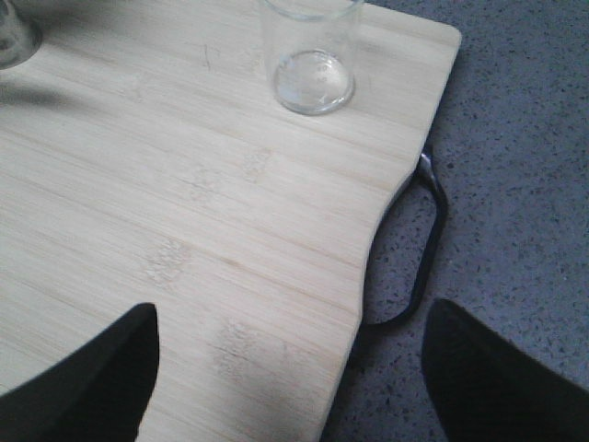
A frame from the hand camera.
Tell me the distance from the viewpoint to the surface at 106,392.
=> It's 8 cm away.
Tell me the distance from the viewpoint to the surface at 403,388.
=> It's 18 cm away.
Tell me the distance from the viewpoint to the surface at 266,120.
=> It's 23 cm away.
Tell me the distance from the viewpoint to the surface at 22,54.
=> It's 25 cm away.
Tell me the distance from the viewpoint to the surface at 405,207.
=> It's 22 cm away.
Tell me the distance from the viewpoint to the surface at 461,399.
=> It's 9 cm away.
